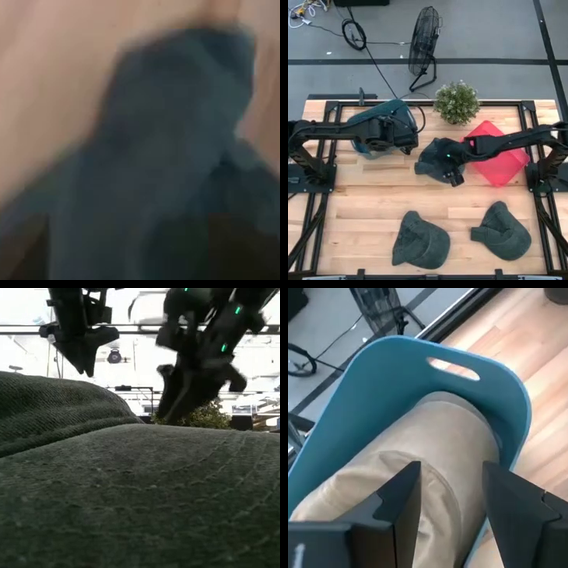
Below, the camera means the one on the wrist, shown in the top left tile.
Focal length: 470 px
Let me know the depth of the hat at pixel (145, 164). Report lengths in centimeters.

14.8 centimeters

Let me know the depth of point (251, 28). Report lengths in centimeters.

24.9 centimeters

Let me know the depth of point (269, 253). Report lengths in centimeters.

8.5 centimeters

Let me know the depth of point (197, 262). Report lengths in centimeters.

14.8 centimeters

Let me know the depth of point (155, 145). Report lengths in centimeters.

15.0 centimeters

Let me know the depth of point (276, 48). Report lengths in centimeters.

25.2 centimeters

